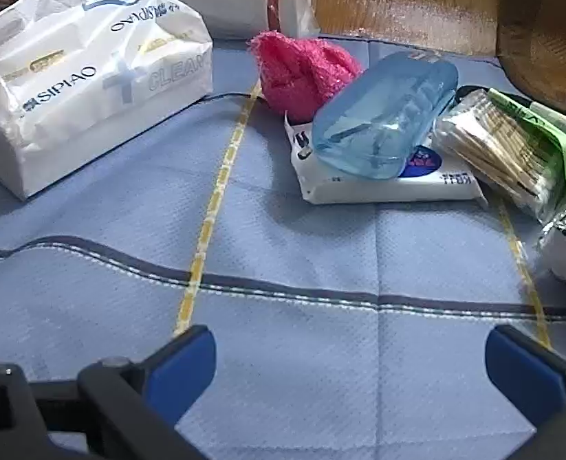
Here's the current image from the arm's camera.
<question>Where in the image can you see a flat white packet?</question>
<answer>(386, 188)</answer>
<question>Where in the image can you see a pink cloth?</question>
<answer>(300, 72)</answer>
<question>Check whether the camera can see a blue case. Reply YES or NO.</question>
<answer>YES</answer>
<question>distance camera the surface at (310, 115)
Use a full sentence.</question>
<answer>Along the camera's viewing axis, the surface at (310, 115) is 30.9 cm out.</answer>
